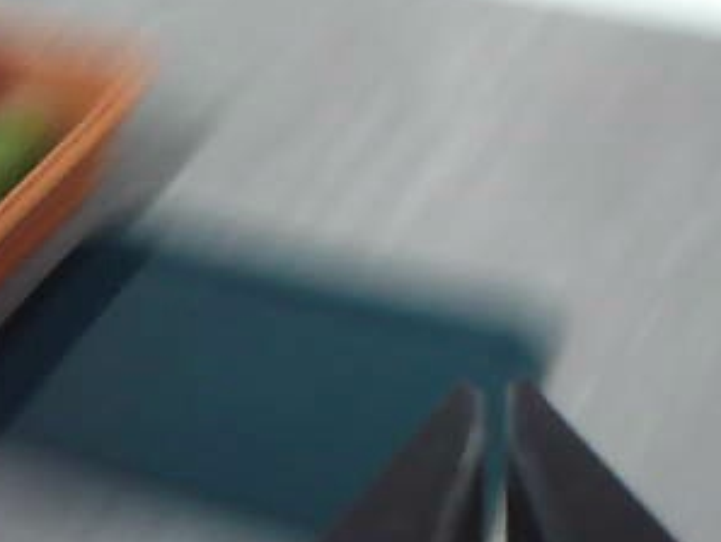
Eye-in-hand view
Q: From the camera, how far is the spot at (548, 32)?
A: Depth: 78.3 cm.
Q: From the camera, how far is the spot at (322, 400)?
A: Depth: 53.8 cm.
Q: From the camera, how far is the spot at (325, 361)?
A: Depth: 55.6 cm.
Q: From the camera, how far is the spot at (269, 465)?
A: Depth: 51.2 cm.
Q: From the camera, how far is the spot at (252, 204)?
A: Depth: 65.2 cm.
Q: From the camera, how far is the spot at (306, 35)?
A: Depth: 79.0 cm.
